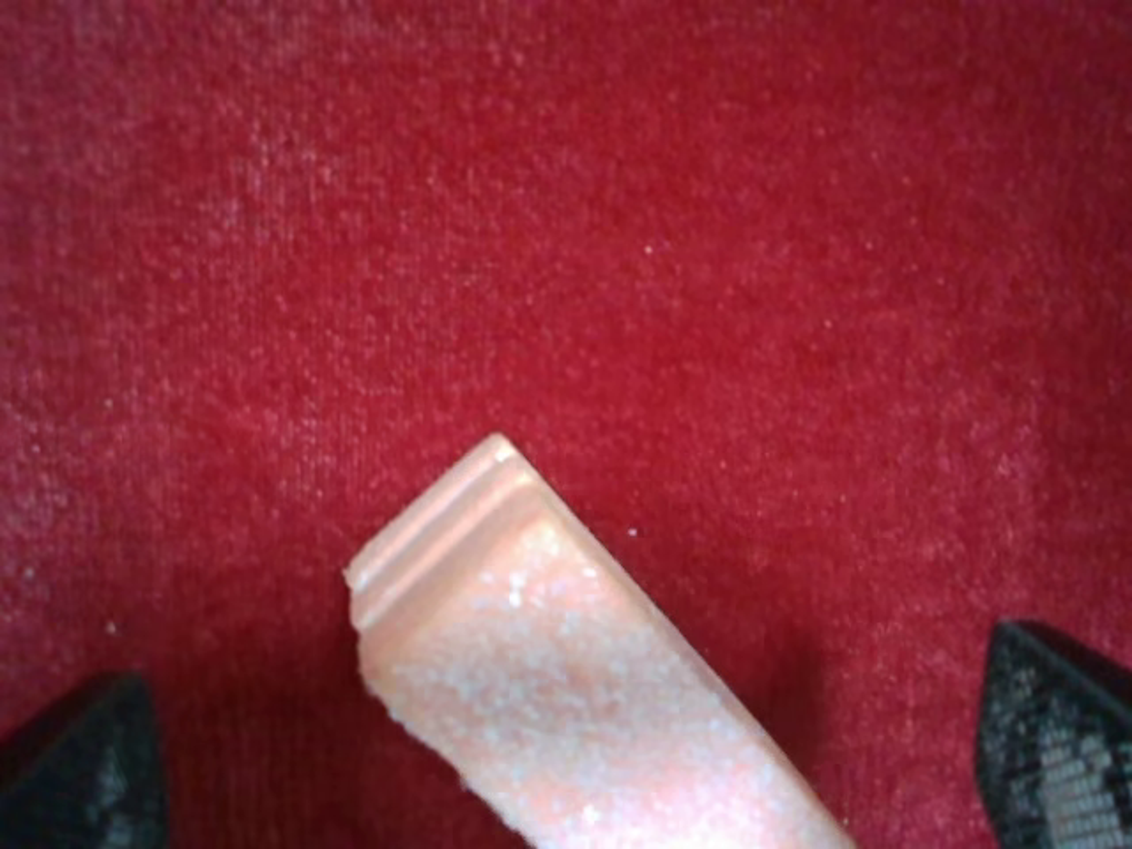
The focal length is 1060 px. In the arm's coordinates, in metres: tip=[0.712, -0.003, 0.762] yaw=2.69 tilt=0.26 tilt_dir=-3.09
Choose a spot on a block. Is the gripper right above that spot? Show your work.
Block: pixel (533, 657)
Where the gripper would land: (604, 704)
Offset right in the image ≈ -0.008 m
Offset up in the image ≈ 0.008 m
Image right, in the arm's axes = (cos(yaw), sin(yaw)) = (cos(2.69), sin(2.69)) = (-0.900, 0.436)
Image up, in the arm's axes = (-sin(yaw), cos(yaw)) = (-0.436, -0.900)
Move = offset right × image right + offset up × image up = -0.008 × (-0.900, 0.436) + 0.008 × (-0.436, -0.900) = (0.004, -0.011) m
Goal = tip + move = (0.712, -0.003) + (0.004, -0.011) = (0.716, -0.014) m
Distance to move = √(0.004² + (-0.011)²) = 0.012 m
Lined up (within 0.02 m)? 0.012 < 0.02, so yes
